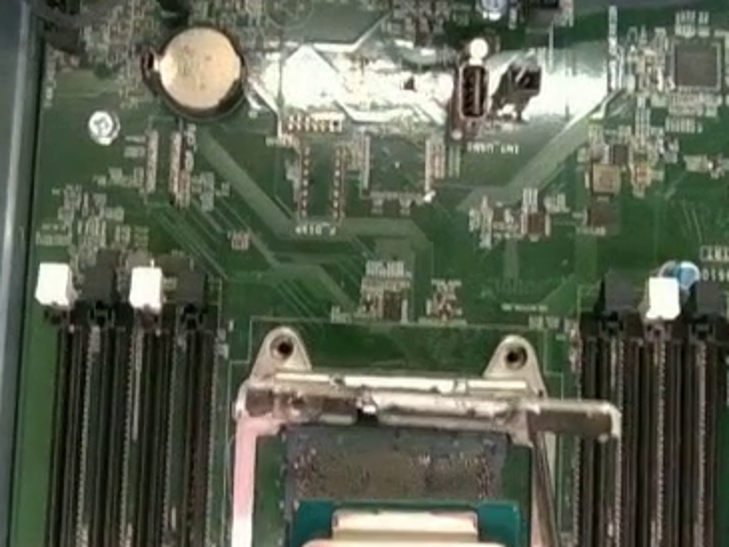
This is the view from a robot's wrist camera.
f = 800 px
The camera sees the open socket seen at (390, 468) at a depth of 6.9 in.
The Euclidean distance from the open socket seen at (390, 468) to the spot at pixel (616, 380) measures 2.3 in.
The range from the camera to the spot at pixel (616, 380) is 7.4 in.
Relative to the camera, the spot at pixel (332, 38) sits at a depth of 7.7 in.
The estimated depth of the spot at pixel (596, 78) from the camera is 7.8 in.
The distance from the spot at pixel (604, 18) to the spot at pixel (332, 38) is 2.7 in.
From where the picture was taken, the spot at pixel (162, 450) is about 7.3 in away.
